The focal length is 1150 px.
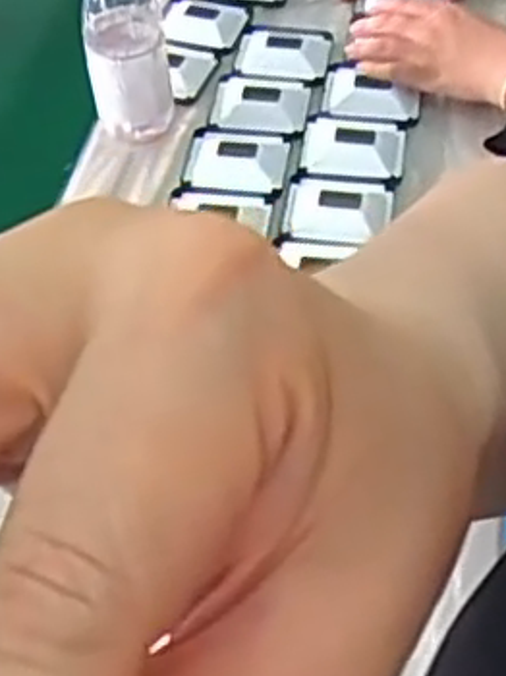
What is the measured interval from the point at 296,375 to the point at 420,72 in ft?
2.782

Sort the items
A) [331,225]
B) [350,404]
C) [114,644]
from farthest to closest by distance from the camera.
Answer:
[331,225] > [350,404] > [114,644]

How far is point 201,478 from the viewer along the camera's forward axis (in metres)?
0.125

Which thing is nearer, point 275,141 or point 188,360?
point 188,360

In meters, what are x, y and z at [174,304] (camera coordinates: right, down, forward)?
(-0.009, -0.004, 0.132)

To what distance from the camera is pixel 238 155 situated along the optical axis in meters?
0.903

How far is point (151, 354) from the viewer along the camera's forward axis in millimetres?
129

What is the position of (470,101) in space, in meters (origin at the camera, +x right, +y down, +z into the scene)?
(0.174, -0.190, 0.925)

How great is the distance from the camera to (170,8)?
1.036m

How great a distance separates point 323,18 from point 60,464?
0.972 metres

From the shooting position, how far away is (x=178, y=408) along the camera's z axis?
4.91 inches

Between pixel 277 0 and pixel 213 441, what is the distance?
1003 millimetres

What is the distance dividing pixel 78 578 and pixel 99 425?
16 millimetres

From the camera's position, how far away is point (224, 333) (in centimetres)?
12.9

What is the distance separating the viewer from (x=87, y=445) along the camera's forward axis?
0.125 m

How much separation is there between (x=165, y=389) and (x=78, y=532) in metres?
0.017

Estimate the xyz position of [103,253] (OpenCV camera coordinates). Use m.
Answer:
(-0.018, -0.010, 0.140)

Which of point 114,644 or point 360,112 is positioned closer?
point 114,644

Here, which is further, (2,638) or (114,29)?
(114,29)

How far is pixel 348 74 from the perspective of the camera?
0.963m

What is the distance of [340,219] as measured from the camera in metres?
0.857

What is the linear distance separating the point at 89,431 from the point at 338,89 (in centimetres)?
86.8

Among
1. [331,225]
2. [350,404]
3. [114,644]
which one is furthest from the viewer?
[331,225]
